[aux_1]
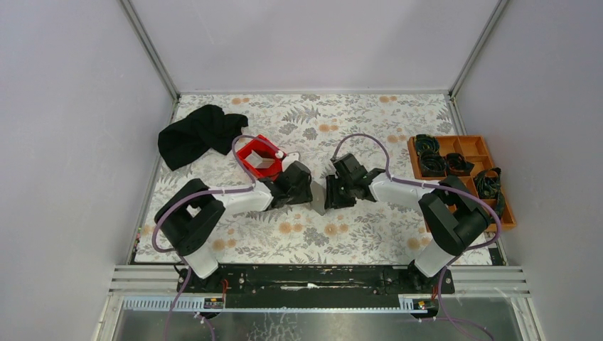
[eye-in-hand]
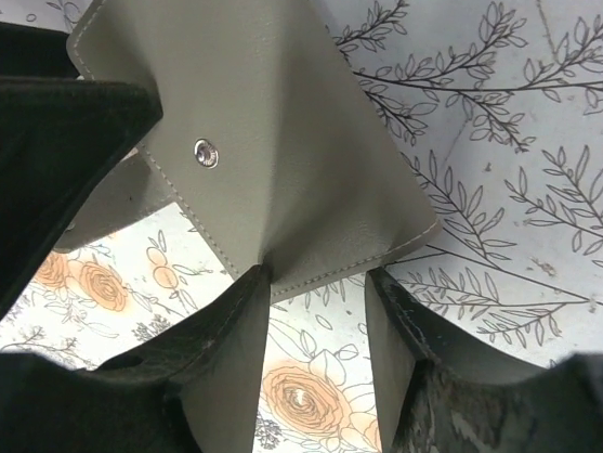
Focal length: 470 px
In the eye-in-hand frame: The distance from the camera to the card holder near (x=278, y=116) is 0.123 metres.
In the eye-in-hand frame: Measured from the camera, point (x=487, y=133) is 0.116 metres away.
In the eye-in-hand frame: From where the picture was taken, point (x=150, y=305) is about 0.210 metres away.
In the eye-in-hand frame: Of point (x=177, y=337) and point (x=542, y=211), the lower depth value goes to point (x=177, y=337).
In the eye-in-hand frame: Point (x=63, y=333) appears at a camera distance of 0.255 metres.
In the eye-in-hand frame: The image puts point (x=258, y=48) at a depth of 0.117 metres.
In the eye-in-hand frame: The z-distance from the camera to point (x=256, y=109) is 0.125 metres.
